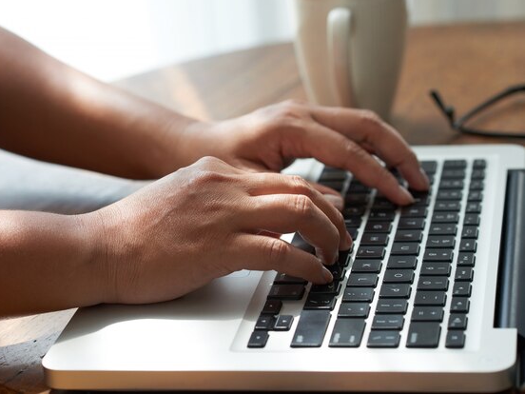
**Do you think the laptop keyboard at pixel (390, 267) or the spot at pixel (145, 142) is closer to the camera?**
The laptop keyboard at pixel (390, 267).

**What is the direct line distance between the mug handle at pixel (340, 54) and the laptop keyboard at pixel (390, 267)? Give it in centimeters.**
Approx. 27.4 centimeters.

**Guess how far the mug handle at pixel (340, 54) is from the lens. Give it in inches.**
Approx. 37.7 inches.

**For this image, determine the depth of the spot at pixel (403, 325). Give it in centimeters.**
Approx. 65.9 centimeters.

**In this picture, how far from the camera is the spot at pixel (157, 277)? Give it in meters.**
Approx. 0.707 meters.

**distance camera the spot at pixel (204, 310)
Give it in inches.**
Approx. 27.6 inches.

